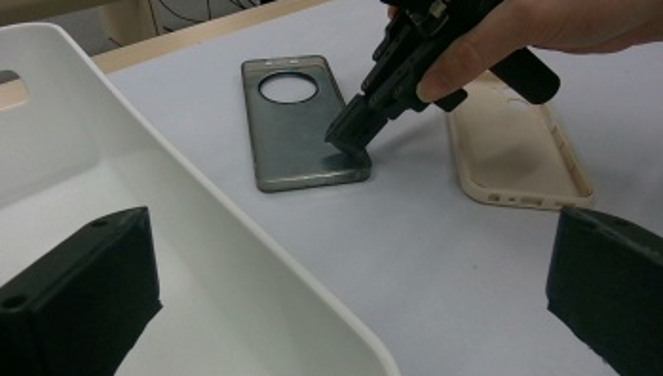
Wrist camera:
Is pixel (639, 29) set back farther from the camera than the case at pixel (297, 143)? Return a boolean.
False
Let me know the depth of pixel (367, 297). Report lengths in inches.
8.5 in
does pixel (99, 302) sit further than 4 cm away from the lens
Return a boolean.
True
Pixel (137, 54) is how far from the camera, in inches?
18.3 in
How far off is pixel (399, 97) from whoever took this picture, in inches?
9.8 in
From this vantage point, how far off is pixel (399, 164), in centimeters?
29.9 cm
